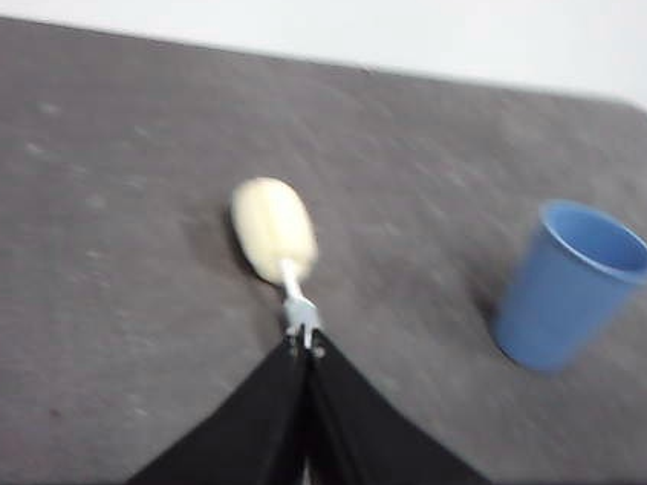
Input: For this image, determine the depth of the surface at (106, 240). (Unit: centimeters) Just the number.
Output: 48.2
Input: What is the direct line distance between the brush at pixel (274, 234) and the surface at (11, 101) (centimeters)? Just the number.
Output: 27.8
Input: Ranking the surface at (502, 98) and the brush at pixel (274, 234) by distance from the camera, which comes out farther?
Output: surface at (502, 98)
Input: Who's farther from the camera here, the surface at (629, 476) or the surface at (11, 101)?
Output: surface at (11, 101)
Input: Give me the range from the camera to the surface at (406, 305). (Unit: centimeters) Just the number.
Output: 53.3
Input: From the camera, how far is the surface at (513, 55) (centimeters)? Just the number.
Output: 96.8
